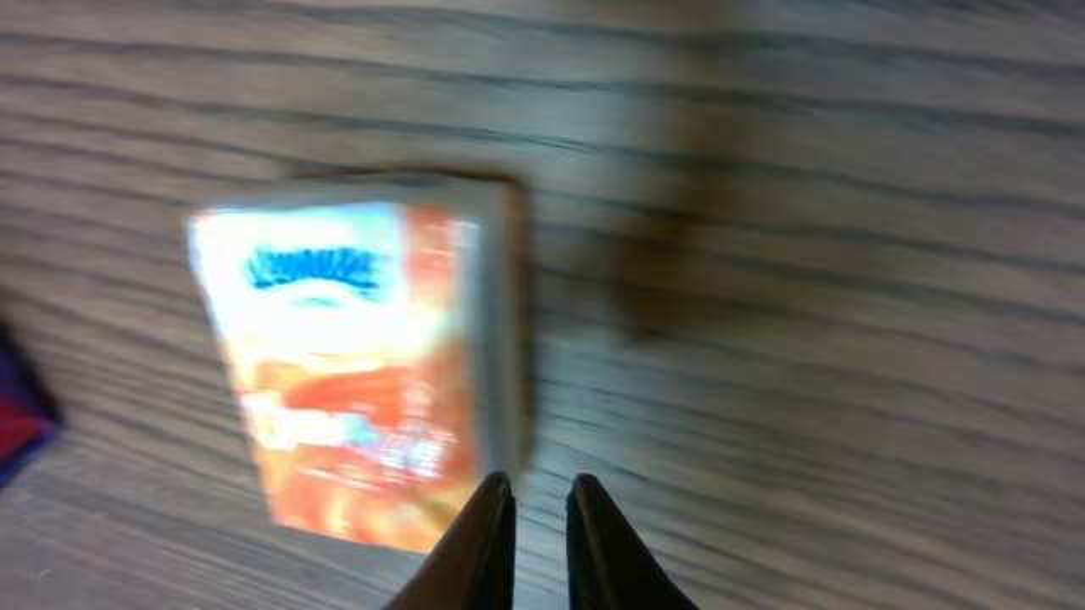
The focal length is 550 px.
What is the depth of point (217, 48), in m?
0.106
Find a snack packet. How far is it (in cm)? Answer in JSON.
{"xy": [351, 268], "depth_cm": 9.3}
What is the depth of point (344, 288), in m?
0.094
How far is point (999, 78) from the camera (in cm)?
8.4
